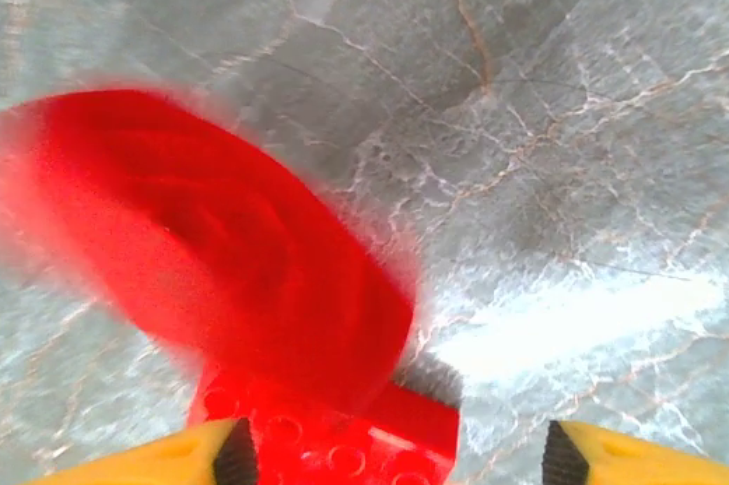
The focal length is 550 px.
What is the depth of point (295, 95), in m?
0.121
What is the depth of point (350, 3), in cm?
11.2
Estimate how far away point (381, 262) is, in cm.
13.2
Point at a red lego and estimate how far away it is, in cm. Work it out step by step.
Position in the image: (372, 470)
Opposite edges: (198, 387), (441, 484)
Apparent size = sqrt((441 - 198)**2 + (484 - 387)**2) = 262 px
Physical size ~ 6.2 cm
Depth = focal length * physical size / apparent size = 550 * 6.2 / 262 = 13.0 cm
